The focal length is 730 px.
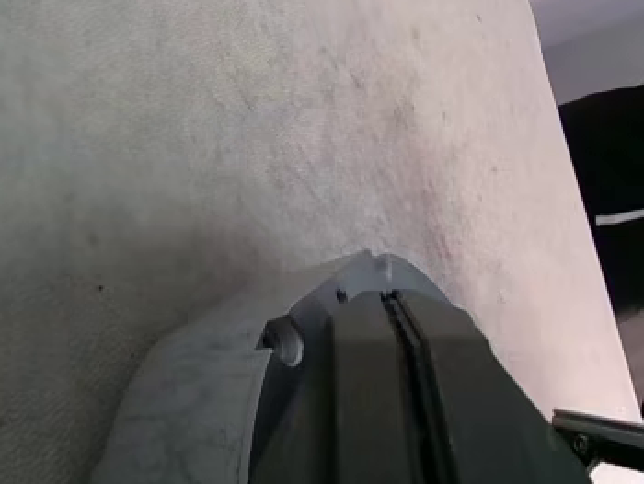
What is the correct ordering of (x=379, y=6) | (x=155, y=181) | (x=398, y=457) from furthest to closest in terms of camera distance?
(x=379, y=6), (x=155, y=181), (x=398, y=457)

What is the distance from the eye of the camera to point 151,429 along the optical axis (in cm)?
9.3

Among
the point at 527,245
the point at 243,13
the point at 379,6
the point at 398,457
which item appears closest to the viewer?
the point at 398,457

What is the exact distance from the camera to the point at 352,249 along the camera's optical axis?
189mm

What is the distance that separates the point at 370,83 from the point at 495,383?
170 mm

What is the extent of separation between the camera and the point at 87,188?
113 millimetres

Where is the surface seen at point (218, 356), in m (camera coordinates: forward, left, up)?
(0.095, 0.014, -0.015)

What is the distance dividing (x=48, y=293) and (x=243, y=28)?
92 mm

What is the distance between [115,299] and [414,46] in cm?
19.7

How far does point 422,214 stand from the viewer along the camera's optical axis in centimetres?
23.8

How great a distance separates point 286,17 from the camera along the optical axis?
19.1 cm

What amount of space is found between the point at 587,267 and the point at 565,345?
0.15 metres

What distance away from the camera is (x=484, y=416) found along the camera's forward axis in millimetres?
68

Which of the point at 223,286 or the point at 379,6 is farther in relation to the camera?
the point at 379,6

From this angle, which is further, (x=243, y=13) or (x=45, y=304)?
(x=243, y=13)

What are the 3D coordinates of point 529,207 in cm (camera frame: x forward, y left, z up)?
(37.4, -10.6, 1.8)

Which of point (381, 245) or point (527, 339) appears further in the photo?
point (527, 339)

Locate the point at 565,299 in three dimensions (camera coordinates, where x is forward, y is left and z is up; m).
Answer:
(0.396, -0.133, -0.031)

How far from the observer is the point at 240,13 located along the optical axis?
0.17 meters

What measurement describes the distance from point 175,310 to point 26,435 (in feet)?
0.12

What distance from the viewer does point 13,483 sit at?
0.09 m

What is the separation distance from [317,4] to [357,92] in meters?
0.03

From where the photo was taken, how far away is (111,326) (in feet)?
0.36
